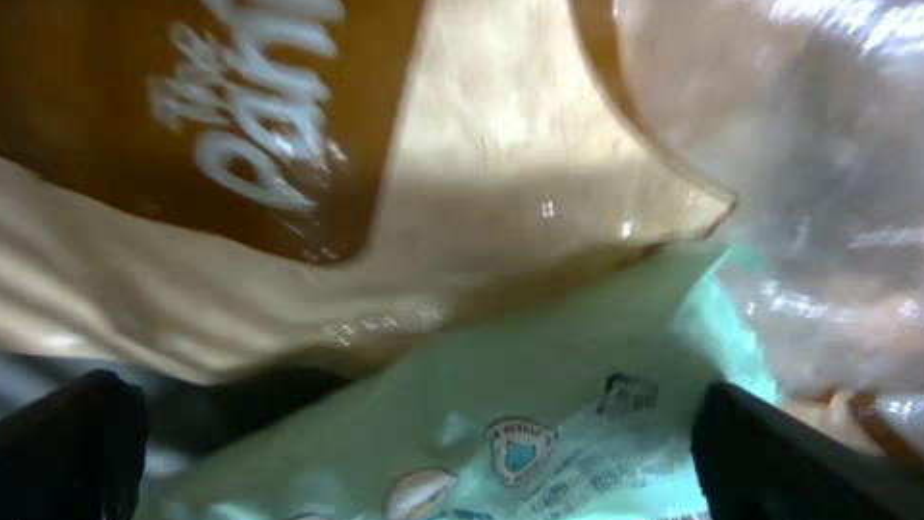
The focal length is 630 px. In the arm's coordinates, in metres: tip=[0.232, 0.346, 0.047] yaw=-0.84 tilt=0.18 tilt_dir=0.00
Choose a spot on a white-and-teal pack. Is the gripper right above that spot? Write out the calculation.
White-and-teal pack: pixel (516, 434)
Where the gripper would land: (408, 408)
Offset right in the image ≈ 0.015 m
Offset up in the image ≈ 0.000 m
Image right, in the arm's axes = (cos(yaw), sin(yaw)) = (cos(-0.84), sin(-0.84)) = (0.667, -0.745)
Image up, in the arm's axes = (-sin(yaw), cos(yaw)) = (0.745, 0.667)
Move = offset right × image right + offset up × image up = 0.015 × (0.667, -0.745) + 0.000 × (0.745, 0.667) = (0.010, -0.011) m
Target = tip + move = (0.232, 0.346) + (0.010, -0.011) = (0.242, 0.335) m
Length of the move = √(0.010² + (-0.011)²) = 0.015 m
Lined up (within 0.02 m)? 0.015 < 0.02, so yes
